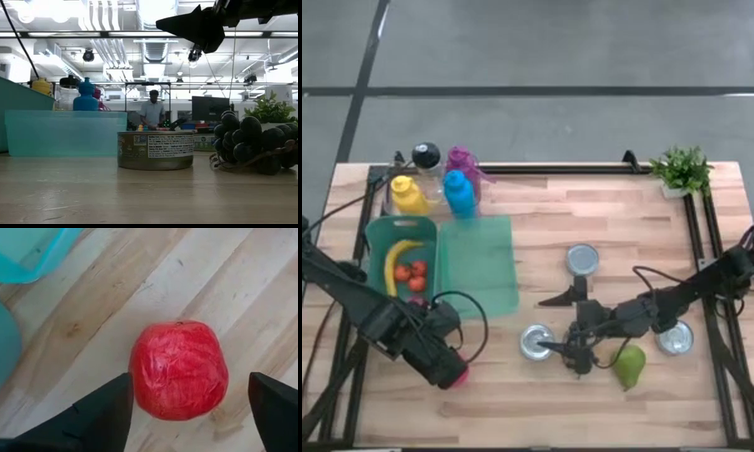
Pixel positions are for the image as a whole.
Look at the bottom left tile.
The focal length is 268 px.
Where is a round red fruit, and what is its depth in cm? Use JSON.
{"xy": [179, 370], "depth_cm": 17.8}
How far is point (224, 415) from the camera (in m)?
0.271
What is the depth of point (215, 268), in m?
0.247
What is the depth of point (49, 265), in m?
0.192
